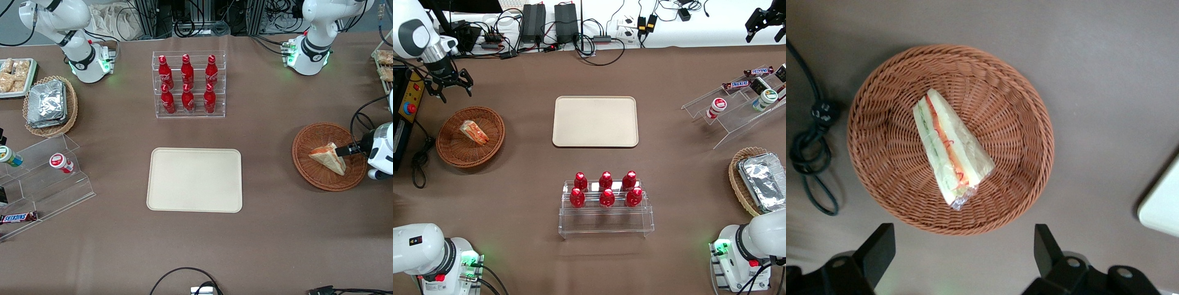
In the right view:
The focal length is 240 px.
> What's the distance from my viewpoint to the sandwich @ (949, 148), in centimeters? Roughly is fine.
29 cm
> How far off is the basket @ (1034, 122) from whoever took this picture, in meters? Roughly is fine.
0.32 m
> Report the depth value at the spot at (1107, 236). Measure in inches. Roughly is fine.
18 in
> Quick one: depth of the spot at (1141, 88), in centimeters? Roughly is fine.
35 cm
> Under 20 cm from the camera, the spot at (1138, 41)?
no
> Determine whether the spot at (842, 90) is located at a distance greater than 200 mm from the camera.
yes
